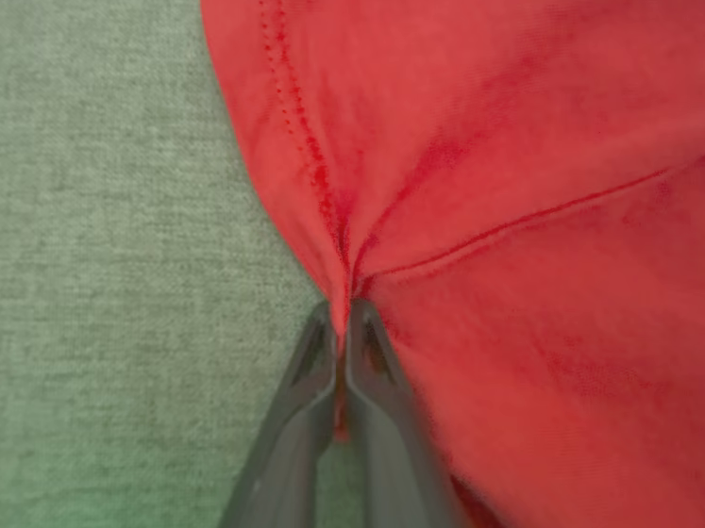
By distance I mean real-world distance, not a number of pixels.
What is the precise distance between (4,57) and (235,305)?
0.091m

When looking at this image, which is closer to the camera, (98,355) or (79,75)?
(98,355)

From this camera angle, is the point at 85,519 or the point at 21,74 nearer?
the point at 85,519

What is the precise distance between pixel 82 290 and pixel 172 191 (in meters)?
0.033

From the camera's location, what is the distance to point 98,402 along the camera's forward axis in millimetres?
99

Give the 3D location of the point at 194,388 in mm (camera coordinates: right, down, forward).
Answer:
(-37, 29, 104)

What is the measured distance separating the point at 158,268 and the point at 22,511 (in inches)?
2.40

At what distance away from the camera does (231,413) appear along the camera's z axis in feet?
0.340

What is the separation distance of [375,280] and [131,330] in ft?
0.193

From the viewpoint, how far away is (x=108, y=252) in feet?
0.362

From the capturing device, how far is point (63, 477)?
93 mm

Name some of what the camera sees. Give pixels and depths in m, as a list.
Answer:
- garment (581, 227): 0.112 m

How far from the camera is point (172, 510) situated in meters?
0.094

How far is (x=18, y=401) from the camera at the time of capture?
9.6 centimetres

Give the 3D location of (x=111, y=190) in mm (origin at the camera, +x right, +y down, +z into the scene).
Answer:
(-62, -19, 116)

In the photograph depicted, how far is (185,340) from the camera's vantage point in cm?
10.7

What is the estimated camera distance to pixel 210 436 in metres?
0.101
